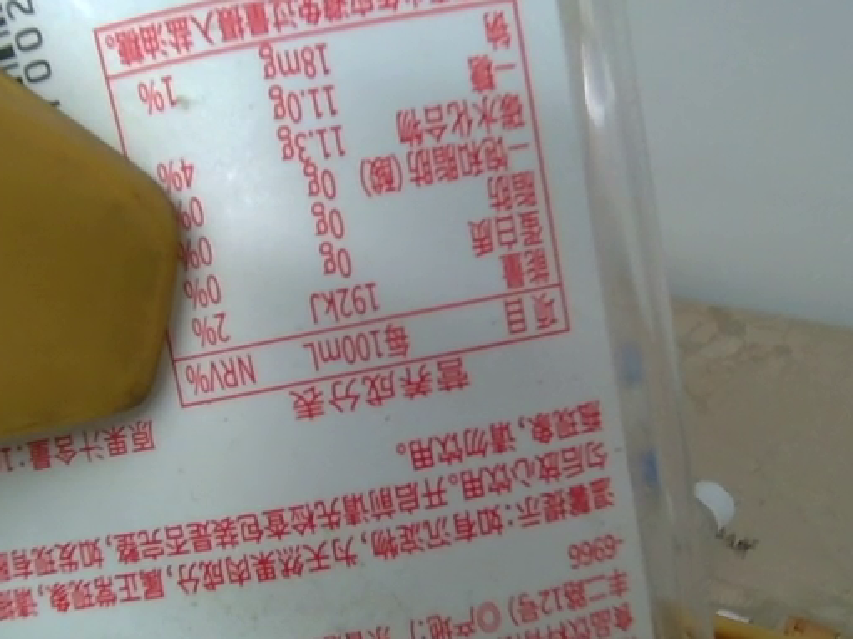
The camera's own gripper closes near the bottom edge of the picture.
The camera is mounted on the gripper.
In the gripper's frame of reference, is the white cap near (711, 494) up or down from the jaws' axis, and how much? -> 166 mm down
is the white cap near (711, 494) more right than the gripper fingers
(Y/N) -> Y
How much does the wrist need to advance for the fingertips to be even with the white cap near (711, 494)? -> about 269 mm
